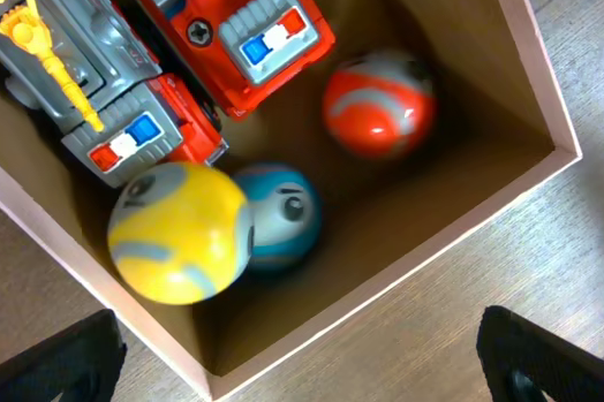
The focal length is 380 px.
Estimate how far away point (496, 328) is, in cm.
8.8
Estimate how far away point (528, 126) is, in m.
0.164
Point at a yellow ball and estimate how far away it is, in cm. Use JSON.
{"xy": [181, 217], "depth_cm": 14.0}
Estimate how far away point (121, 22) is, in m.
0.149
